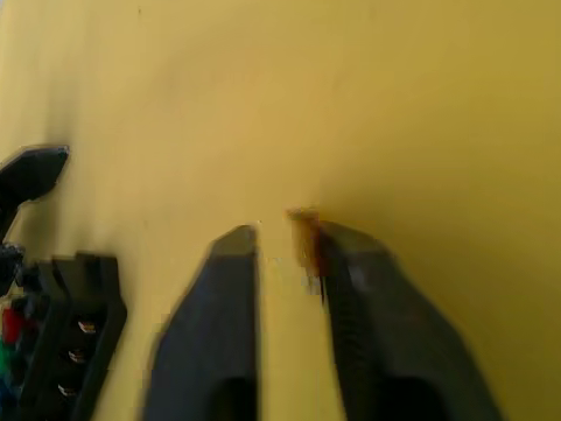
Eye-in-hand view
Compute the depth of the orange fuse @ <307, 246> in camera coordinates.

10.0 cm

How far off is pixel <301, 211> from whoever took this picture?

10.8 cm

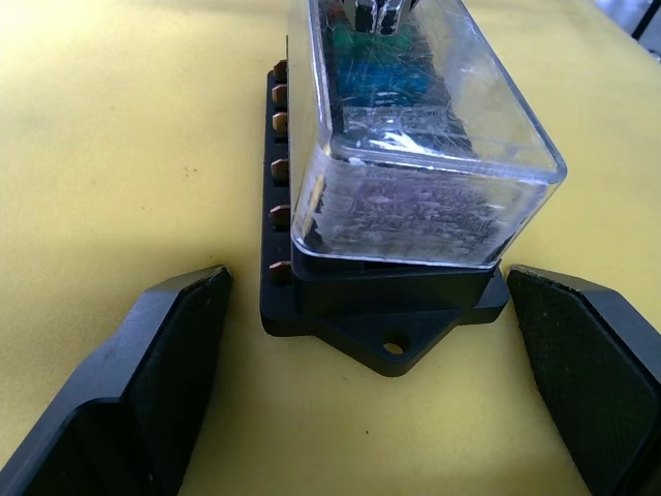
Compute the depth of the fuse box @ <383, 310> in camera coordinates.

8.5 cm

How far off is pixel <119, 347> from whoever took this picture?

6.3 cm

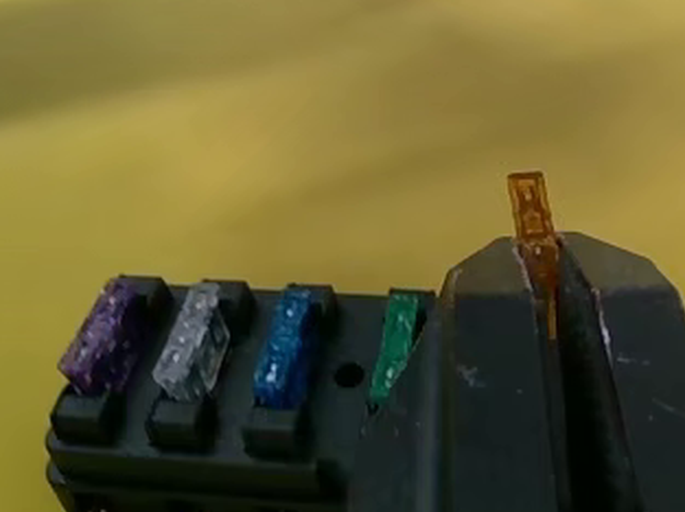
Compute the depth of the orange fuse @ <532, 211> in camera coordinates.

11.8 cm

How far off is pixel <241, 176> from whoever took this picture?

21.9 cm

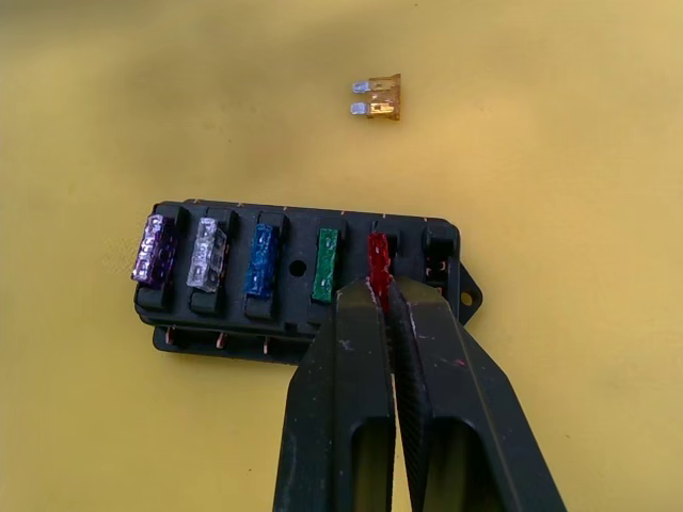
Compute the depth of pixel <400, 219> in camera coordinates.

13.2 cm

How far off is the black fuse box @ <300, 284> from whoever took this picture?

12.8 cm

